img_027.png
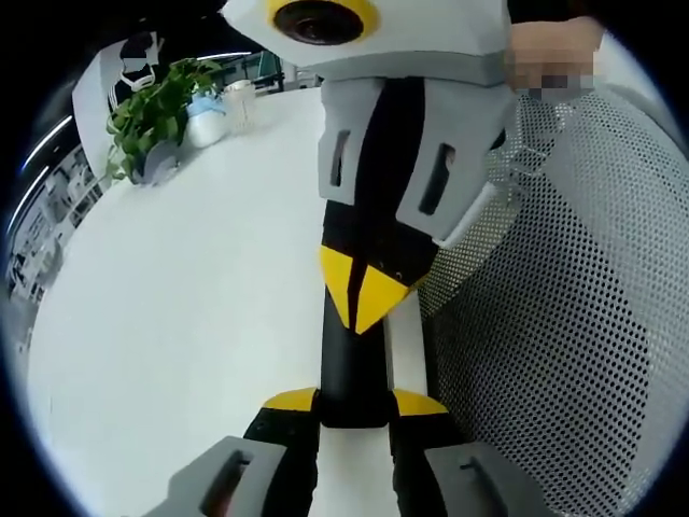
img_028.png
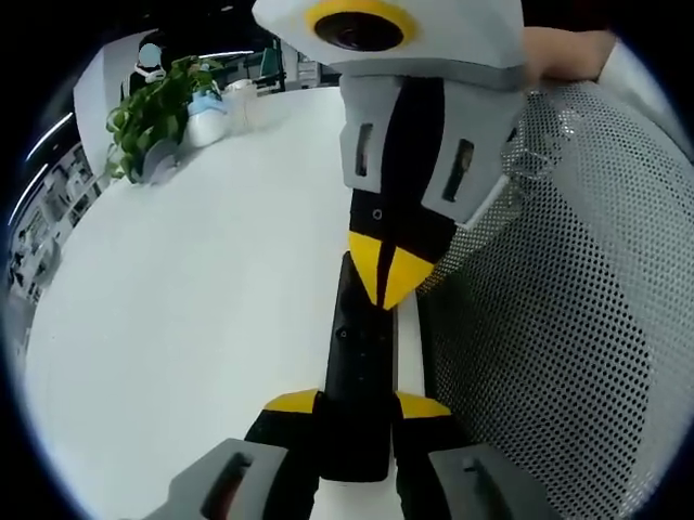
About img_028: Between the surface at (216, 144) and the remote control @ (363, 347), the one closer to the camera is the remote control @ (363, 347).
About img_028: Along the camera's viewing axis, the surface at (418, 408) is 0.085 m out.
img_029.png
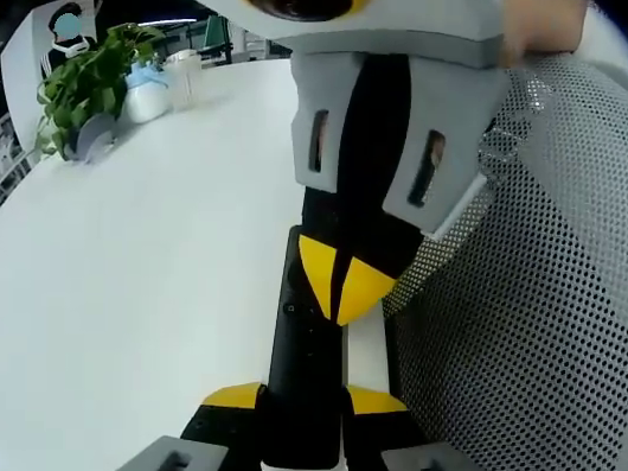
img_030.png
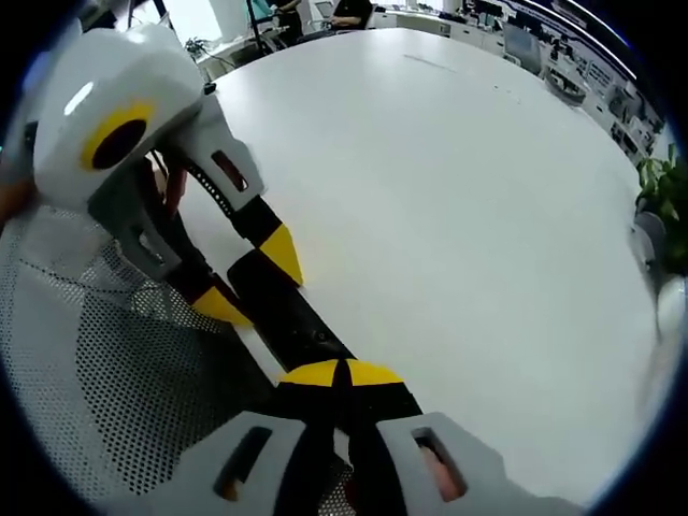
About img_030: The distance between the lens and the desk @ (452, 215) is 0.178 m.
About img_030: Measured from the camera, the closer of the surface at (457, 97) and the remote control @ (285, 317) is the remote control @ (285, 317).
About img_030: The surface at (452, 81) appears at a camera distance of 0.303 m.
